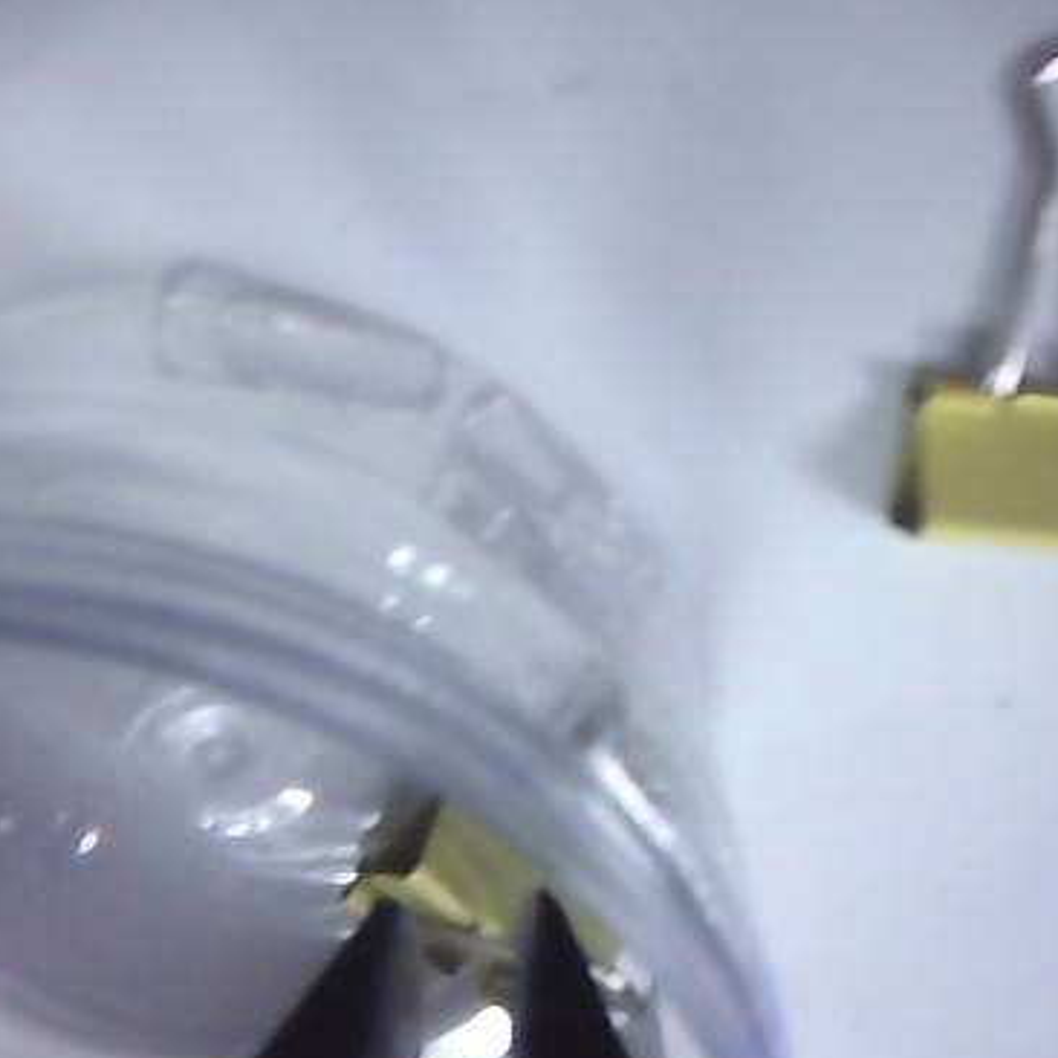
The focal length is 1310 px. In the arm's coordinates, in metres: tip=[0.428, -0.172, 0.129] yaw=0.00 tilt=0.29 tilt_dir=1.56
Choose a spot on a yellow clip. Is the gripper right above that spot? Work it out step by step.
Yellow clip: pixel (440, 874)
Where the gripper would land: (512, 691)
Offset right in the image ≈ -0.007 m
Offset up in the image ≈ -0.020 m
Image right, in the arm's axes = (cos(yaw), sin(yaw)) = (cos(0.00), sin(0.00)) = (1.000, 0.000)
Image up, in the arm's axes = (-sin(yaw), cos(yaw)) = (0.000, 1.000)
Move = offset right × image right + offset up × image up = -0.007 × (1.000, 0.000) + (-0.020) × (0.000, 1.000) = (-0.007, -0.020) m
New position = tip + move = (0.428, -0.172) + (-0.007, -0.020) = (0.421, -0.192) m
Distance to move = √((-0.007)² + (-0.020)²) = 0.021 m
Lined up (within 0.02 m)? 0.021 ≥ 0.02, so no
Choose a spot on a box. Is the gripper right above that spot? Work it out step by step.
Box: pixel (235, 585)
Where the gripper would land: (512, 691)
Offset right in the image ≈ -0.028 m
Offset up in the image ≈ 0.011 m
Image right, in the arm's axes = (cos(yaw), sin(yaw)) = (cos(0.00), sin(0.00)) = (1.000, 0.000)
Image up, in the arm's axes = (-sin(yaw), cos(yaw)) = (0.000, 1.000)
Move = offset right × image right + offset up × image up = -0.028 × (1.000, 0.000) + 0.011 × (0.000, 1.000) = (-0.028, 0.011) m
New position = tip + move = (0.428, -0.172) + (-0.028, 0.011) = (0.400, -0.161) m
Distance to move = √((-0.028)² + 0.011²) = 0.030 m
Lined up (within 0.02 m)? 0.030 ≥ 0.02, so no
